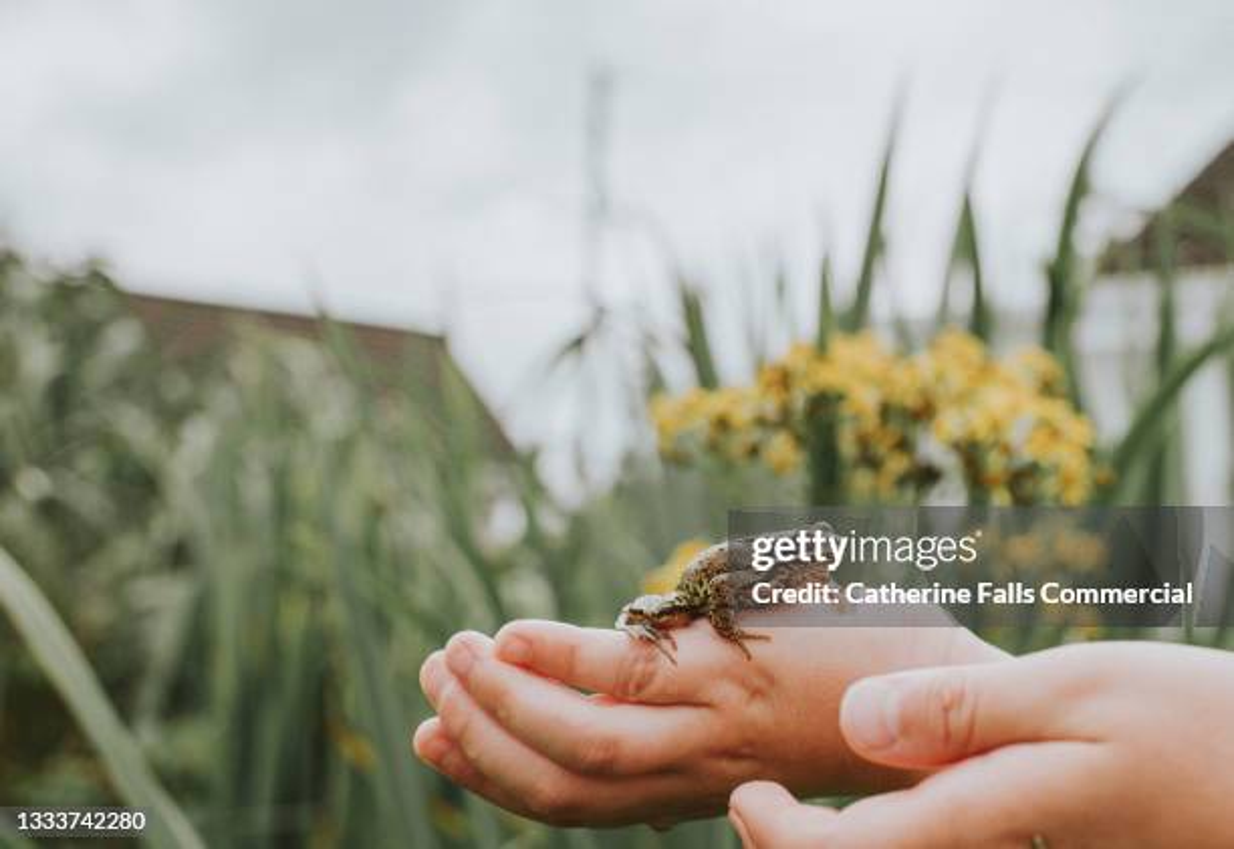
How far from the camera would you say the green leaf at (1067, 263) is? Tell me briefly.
Around 101.8 centimeters.

